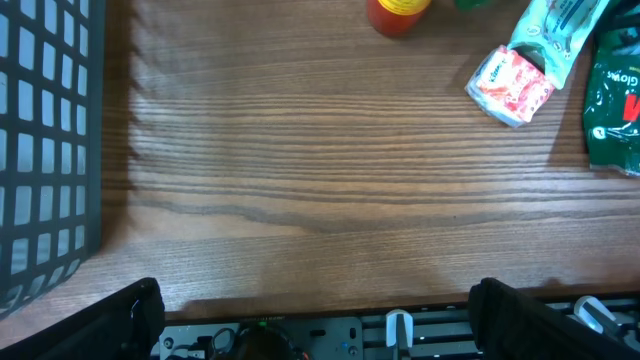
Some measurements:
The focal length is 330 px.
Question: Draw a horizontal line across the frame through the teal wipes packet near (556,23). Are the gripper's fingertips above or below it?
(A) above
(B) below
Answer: (B) below

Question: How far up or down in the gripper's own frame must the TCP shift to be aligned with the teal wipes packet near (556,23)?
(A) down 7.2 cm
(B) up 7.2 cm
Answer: (B) up 7.2 cm

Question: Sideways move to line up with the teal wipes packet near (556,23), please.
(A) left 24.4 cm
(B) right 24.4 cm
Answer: (B) right 24.4 cm

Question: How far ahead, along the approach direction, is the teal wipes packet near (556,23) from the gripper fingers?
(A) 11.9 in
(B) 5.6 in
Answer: (A) 11.9 in

